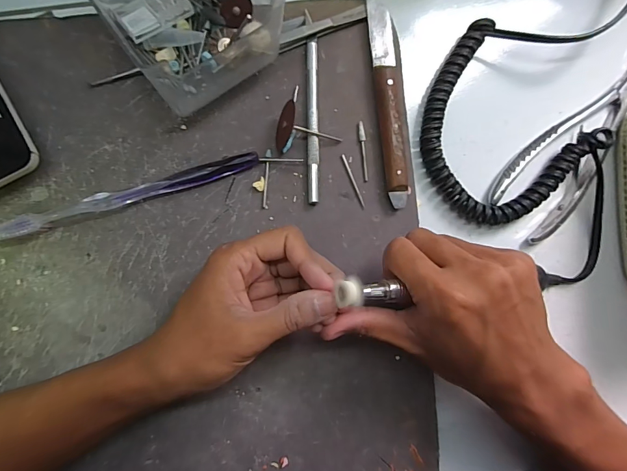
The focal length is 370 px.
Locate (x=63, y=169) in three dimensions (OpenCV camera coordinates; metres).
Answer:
(-0.178, -0.047, 0.247)

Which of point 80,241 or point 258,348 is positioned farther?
point 80,241

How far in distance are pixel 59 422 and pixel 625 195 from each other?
41.7 cm

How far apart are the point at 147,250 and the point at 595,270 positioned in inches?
13.51

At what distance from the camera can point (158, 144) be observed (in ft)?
0.849

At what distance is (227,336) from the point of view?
7.77 inches

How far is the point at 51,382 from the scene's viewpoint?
208mm

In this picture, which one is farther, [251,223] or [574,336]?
[574,336]

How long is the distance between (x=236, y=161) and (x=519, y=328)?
7.99 inches

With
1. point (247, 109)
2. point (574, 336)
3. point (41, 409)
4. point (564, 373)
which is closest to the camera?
point (41, 409)

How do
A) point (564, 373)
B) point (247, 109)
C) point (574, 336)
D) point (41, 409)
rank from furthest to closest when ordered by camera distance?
point (574, 336) → point (247, 109) → point (564, 373) → point (41, 409)

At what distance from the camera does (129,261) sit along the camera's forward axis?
0.831ft

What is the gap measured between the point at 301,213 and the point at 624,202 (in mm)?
244

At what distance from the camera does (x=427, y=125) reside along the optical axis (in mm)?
284

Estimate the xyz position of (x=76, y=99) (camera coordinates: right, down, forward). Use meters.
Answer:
(-0.170, -0.097, 0.250)

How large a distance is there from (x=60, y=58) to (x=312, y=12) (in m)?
0.184

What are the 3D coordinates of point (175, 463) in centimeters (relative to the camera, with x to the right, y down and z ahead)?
(-10.2, 16.7, 25.5)

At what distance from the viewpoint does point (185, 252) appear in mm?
260

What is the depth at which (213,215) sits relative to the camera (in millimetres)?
264

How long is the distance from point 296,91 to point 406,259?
14.8cm

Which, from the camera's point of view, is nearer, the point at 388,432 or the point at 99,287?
the point at 99,287

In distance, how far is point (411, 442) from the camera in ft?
0.924

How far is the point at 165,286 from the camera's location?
25.6cm
